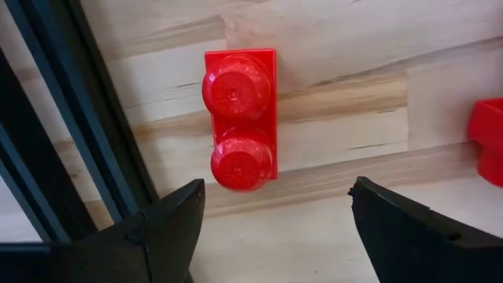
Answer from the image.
Input: Current distance from fingertips to the small red two-stud plastic block at x=240, y=119, in cm?
Output: 3.4 centimetres
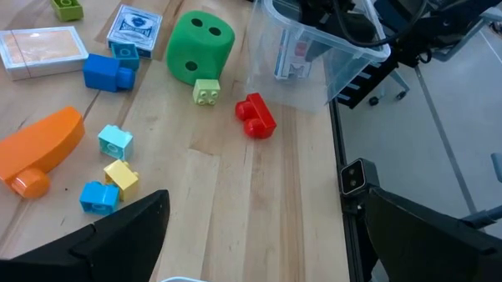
Input: Current distance from fingertips to the pale green block at x=206, y=90, in cm?
Output: 29.9 centimetres
